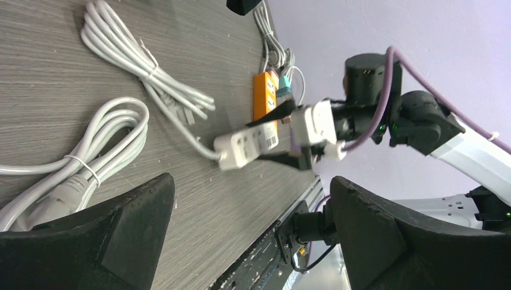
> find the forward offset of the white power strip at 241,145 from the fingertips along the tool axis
about 17.1 centimeters
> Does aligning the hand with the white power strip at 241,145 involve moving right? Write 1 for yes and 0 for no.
0
